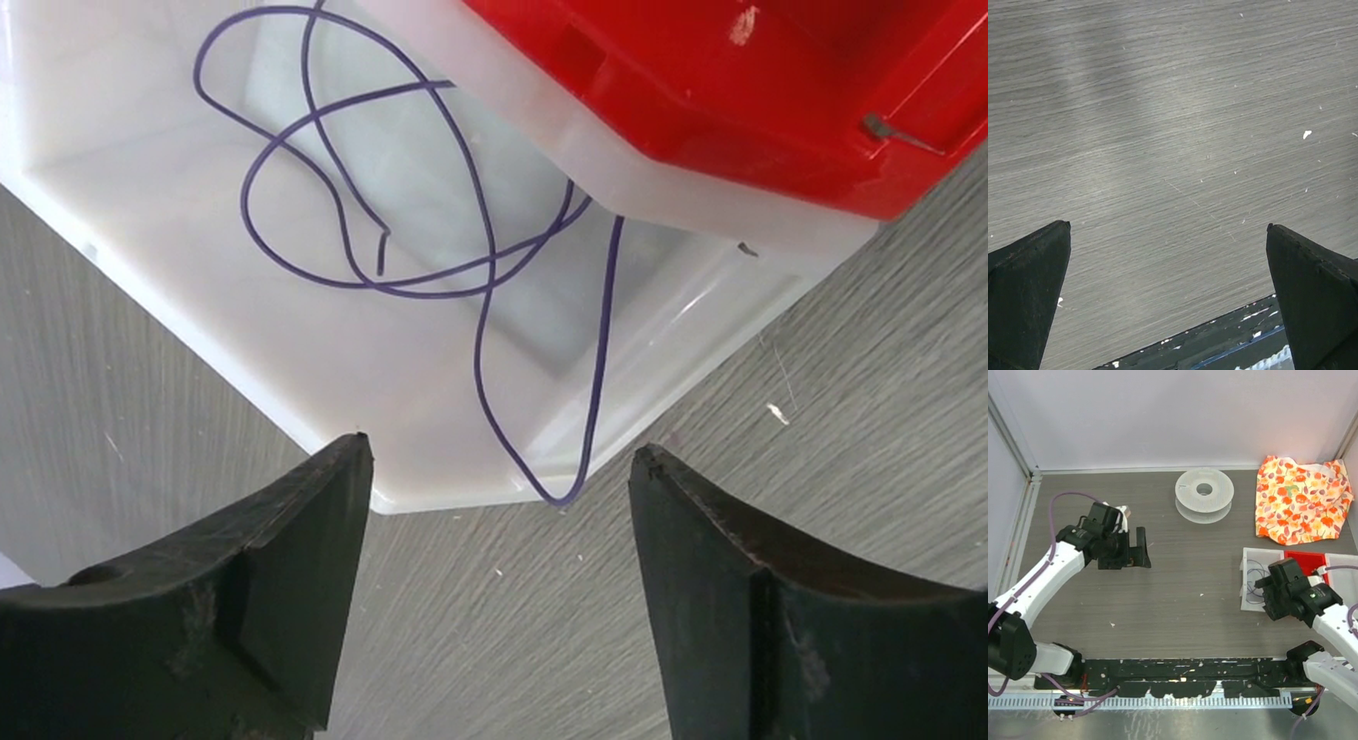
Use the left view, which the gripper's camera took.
How far is the red tray near column 791, row 93 displaced sideways from the gripper fingers? Use m. Just the number. Positive means left. Answer: -0.047
how far in front of the tool tip is the white tray near column 175, row 277, along the approach
Use m. Just the number. Answer: 0.052
How far left or right should I steer the arm to line up with the white tray near column 175, row 277? Use m. Just the number. Use signs: + is left. Answer: 0.086
Can you tell how far the red tray near column 791, row 93 is from the camera? Use m. Just the number. Answer: 0.103
